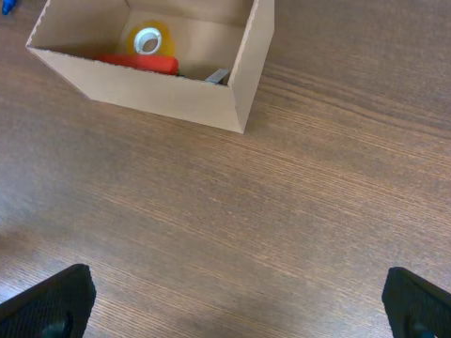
[request] Lateral offset, tool tip to the box near (x=220, y=28)? Reply in plain English.
[reply] My estimate is 26 millimeters to the left.
[request] How much approach distance remains between the fingertips and the box near (x=220, y=28)? Reply in plain English.
[reply] 330 millimeters ahead.
[request] you need to point at the box near (x=220, y=28) - up or down in your camera picture? Reply in plain English.
[reply] I'd say up.
